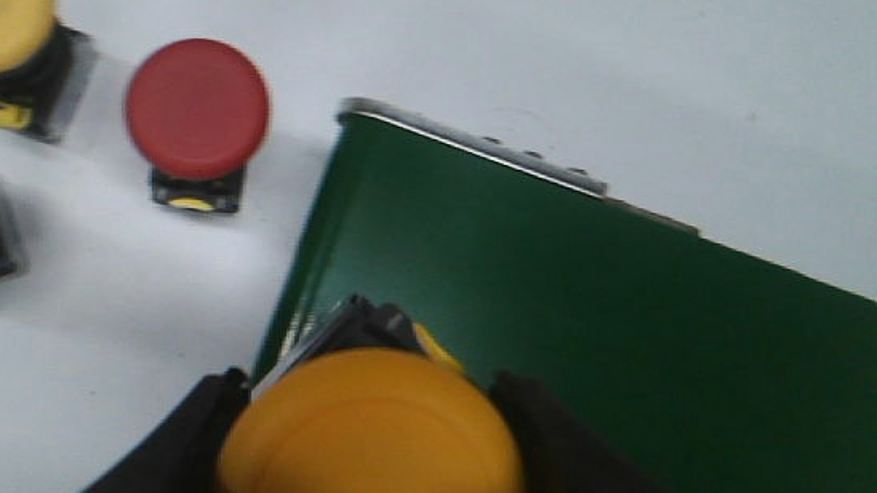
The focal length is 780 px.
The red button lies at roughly 209 millimetres from the camera.
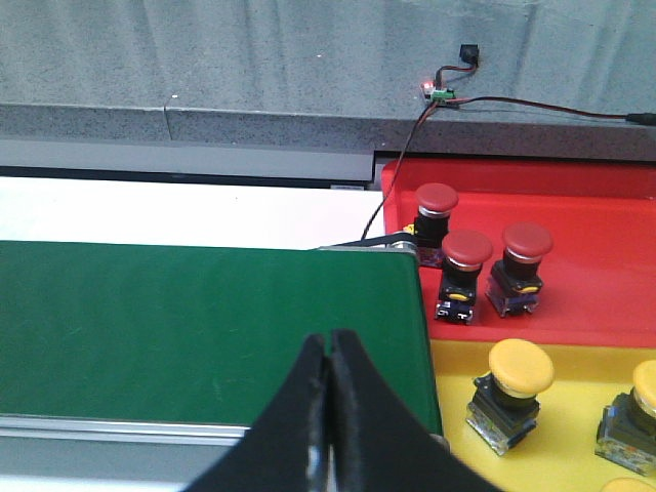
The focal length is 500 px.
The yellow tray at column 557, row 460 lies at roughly 337 millimetres from the camera.
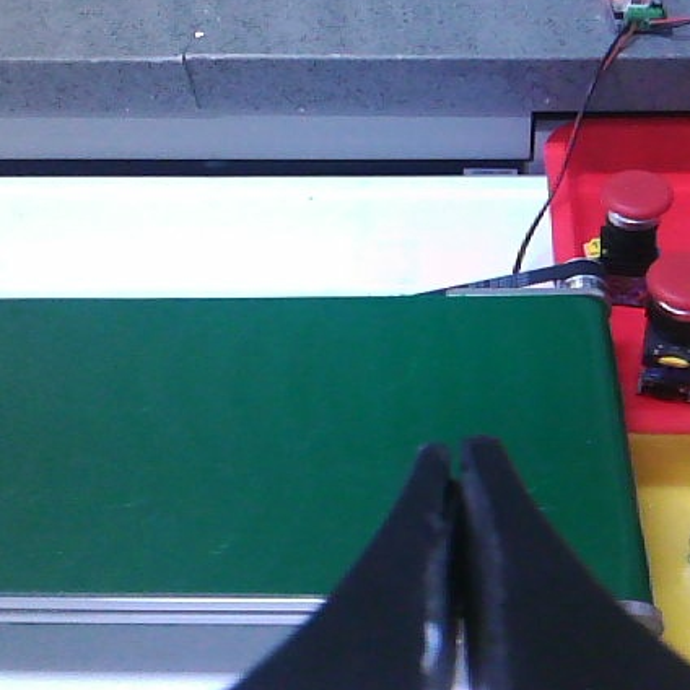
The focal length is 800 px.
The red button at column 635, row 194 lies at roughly 423 millimetres from the camera.
